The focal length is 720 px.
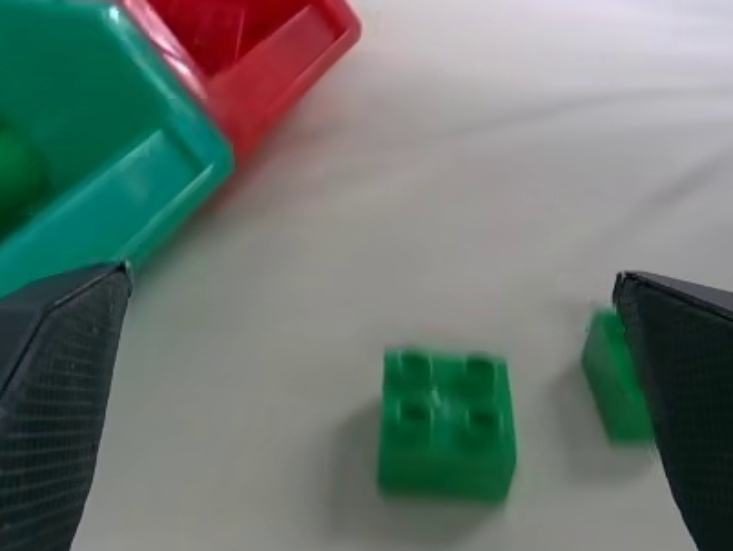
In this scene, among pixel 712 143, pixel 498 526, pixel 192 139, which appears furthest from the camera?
pixel 712 143

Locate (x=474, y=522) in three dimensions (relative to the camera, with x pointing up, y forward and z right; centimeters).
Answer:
(-6.0, 17.9, 2.6)

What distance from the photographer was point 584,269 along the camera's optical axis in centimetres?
24.7

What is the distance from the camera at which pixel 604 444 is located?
0.644ft

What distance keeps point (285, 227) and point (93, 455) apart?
0.179 metres

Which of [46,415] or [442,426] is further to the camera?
[442,426]

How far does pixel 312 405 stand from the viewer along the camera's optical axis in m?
0.203

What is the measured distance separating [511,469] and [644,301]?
0.282 ft

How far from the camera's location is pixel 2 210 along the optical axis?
0.243 metres

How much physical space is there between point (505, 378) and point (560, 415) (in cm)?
2.7

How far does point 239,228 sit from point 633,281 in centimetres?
17.7

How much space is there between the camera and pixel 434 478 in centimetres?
17.8

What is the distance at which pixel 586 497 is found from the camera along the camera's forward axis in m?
0.185

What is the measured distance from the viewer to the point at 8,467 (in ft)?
0.205

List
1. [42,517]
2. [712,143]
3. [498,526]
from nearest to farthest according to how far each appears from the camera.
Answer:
[42,517], [498,526], [712,143]

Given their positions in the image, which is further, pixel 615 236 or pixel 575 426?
pixel 615 236

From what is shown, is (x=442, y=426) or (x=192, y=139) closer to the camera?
(x=442, y=426)

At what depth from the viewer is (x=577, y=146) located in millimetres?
305

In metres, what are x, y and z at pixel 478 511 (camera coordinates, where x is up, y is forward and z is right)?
(-0.058, 0.181, 0.027)

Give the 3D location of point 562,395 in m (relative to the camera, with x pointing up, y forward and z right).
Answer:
(-0.034, 0.209, 0.055)

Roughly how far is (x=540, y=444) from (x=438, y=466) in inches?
1.43

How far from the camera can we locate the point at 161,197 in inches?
8.64
